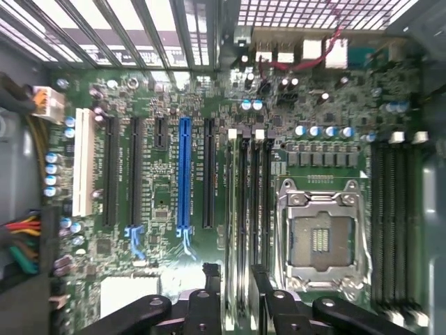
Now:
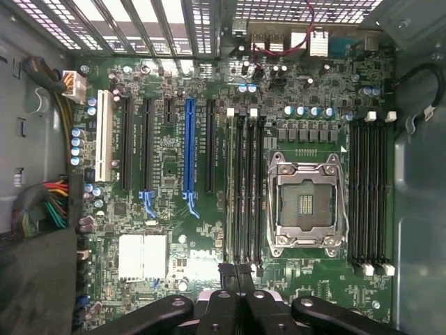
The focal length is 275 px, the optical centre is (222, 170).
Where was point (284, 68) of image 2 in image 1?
[295, 82]
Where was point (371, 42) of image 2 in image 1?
[398, 51]
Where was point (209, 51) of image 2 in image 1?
[207, 62]
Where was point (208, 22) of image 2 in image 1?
[205, 29]
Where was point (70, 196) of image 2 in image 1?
[42, 235]
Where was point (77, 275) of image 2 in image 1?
[50, 329]
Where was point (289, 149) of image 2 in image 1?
[301, 175]
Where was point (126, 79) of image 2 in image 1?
[111, 95]
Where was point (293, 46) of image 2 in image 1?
[305, 56]
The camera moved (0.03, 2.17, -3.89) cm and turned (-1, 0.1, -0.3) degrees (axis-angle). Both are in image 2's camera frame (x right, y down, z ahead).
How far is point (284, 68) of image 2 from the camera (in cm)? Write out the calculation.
In image 1: (295, 82)
Lens distortion: small
Corrected for the turn = (295, 82) rotated by (1, -0.1, 0.3) degrees = (295, 77)
Parallax in x = 295 - 284 = 11 px
Pixels from centre = 295 - 222 = 73 px
Depth = (focal length * move right - pixels from centre * move ahead) / parallax = (275 * 0.03 - 73 * (-3.89)) / 11 = (8.25 - (-283.97)) / 11 = 292.22 / 11 = 26.6 cm
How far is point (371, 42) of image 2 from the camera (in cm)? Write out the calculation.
In image 1: (398, 51)
Lens distortion: small
Corrected for the turn = (398, 51) rotated by (1, -0.1, 0.3) degrees = (399, 46)
Parallax in x = 399 - 371 = 28 px
Pixels from centre = 399 - 222 = 177 px
Depth = (focal length * move right - pixels from centre * move ahead) / parallax = (275 * 0.03 - 177 * (-3.89)) / 28 = (8.25 - (-688.53)) / 28 = 696.78 / 28 = 24.9 cm
